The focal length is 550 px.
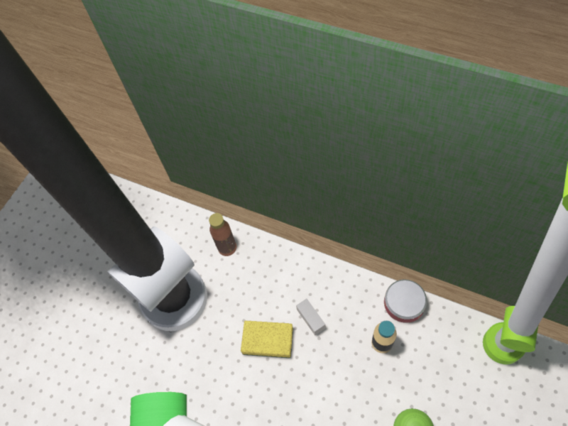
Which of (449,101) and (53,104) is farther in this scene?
(449,101)

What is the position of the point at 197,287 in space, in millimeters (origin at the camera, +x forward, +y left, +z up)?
(1172, 185, -158)

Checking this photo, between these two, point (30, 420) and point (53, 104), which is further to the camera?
point (30, 420)

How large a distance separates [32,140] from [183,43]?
73.7 centimetres

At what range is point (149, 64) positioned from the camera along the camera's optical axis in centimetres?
148.9

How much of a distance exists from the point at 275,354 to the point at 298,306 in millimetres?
108

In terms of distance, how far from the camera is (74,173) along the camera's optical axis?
0.755 metres

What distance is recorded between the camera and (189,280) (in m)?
1.181

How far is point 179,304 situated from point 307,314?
262 mm

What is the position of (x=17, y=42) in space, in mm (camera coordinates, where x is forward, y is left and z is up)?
(2561, 1238, 793)

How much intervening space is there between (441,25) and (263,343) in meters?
1.848

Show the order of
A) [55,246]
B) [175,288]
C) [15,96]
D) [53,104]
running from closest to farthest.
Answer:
[15,96], [53,104], [175,288], [55,246]

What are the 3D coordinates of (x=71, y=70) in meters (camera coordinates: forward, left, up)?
(2.452, 0.946, 0.633)

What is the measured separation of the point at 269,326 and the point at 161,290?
0.245m

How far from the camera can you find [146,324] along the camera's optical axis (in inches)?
46.37

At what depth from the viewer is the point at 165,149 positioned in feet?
6.273

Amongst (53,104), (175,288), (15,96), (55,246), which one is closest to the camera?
(15,96)

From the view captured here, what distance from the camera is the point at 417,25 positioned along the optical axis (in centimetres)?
242.6

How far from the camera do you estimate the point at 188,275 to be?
118.6 centimetres

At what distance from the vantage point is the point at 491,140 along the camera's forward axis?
1.176 metres

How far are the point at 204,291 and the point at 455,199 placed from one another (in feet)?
2.276

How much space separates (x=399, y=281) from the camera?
3.755 feet
